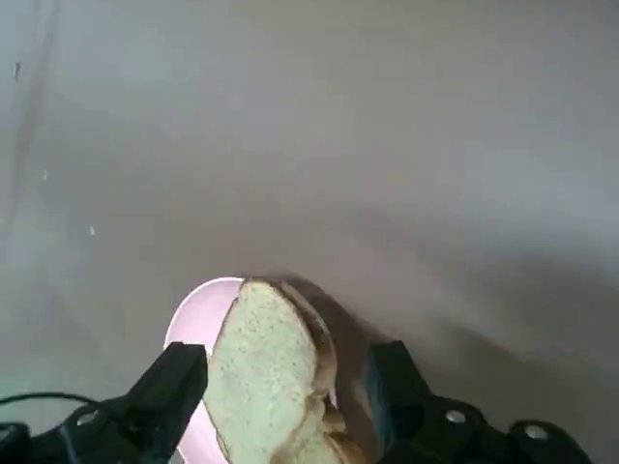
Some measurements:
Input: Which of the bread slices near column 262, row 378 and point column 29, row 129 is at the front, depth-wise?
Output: bread slices near column 262, row 378
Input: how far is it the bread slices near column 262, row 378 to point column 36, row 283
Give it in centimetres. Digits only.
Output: 52.9
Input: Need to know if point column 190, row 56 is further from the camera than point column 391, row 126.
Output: yes
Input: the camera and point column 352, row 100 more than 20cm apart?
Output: yes
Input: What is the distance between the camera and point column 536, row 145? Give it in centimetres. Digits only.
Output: 22.5
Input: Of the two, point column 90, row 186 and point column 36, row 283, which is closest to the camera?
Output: point column 90, row 186
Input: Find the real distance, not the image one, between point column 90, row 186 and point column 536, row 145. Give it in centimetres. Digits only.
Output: 52.9
